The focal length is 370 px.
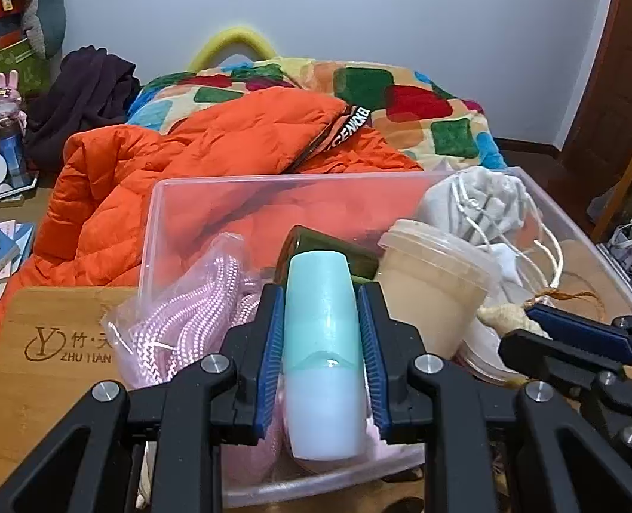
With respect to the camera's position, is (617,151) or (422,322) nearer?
(422,322)

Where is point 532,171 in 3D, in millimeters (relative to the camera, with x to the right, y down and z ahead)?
(1330, -480, 1925)

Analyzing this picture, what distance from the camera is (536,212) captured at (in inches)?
8.36

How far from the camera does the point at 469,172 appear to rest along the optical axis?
0.210m

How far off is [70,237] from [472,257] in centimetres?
40.5

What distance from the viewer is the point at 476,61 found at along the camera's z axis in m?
1.660

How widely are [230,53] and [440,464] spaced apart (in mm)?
1740

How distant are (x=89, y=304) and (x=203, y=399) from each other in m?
0.180

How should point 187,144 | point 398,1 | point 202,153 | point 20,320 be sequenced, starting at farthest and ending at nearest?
point 398,1 → point 187,144 → point 202,153 → point 20,320

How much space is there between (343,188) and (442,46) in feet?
5.971

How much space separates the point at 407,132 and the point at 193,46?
1.219 m

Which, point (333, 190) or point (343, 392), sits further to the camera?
point (333, 190)

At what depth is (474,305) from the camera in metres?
0.164

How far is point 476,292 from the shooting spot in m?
0.160

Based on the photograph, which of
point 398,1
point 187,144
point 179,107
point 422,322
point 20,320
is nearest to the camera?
point 422,322

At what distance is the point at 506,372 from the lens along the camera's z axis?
0.176 meters

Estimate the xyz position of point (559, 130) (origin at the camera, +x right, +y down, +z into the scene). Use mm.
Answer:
(1714, -818, 2048)

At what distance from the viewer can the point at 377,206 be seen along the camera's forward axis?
0.227 metres

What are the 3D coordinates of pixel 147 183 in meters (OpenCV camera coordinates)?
(-0.160, -0.065, 0.316)

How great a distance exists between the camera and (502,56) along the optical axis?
5.378 feet

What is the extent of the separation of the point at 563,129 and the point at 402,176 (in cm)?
256.6

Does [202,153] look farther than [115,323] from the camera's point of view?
Yes

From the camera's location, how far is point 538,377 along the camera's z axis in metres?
0.119
